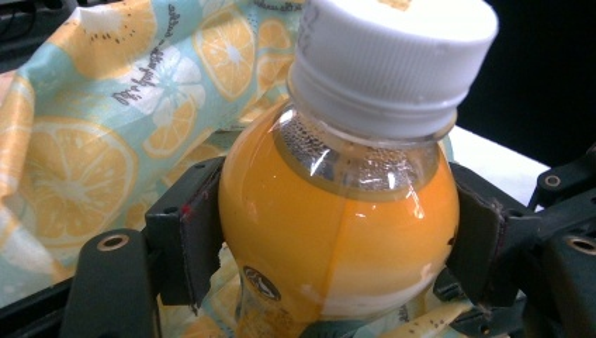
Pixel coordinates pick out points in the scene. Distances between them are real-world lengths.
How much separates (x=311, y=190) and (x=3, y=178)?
0.213 ft

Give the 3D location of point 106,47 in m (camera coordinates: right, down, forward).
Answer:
(-0.069, -0.044, 0.109)

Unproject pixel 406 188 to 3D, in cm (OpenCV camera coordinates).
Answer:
(2.4, 0.4, 6.8)

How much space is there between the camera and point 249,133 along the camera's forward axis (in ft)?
0.266

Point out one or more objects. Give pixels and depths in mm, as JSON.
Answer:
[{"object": "white cap", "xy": [394, 57], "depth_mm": 51}]

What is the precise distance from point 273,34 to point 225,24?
0.141ft

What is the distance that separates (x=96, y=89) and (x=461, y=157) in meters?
0.296

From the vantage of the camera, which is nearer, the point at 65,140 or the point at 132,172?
the point at 65,140

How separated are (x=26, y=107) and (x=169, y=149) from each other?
6.6 cm

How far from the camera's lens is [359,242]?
0.218ft

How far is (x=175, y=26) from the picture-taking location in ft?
0.434

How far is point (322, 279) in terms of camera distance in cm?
6.8

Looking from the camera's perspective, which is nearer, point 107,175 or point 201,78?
point 107,175

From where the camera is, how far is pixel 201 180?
0.084 m

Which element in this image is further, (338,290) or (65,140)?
(65,140)

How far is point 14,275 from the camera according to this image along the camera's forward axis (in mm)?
61

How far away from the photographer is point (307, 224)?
0.067 metres

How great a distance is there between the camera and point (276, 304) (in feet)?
0.260
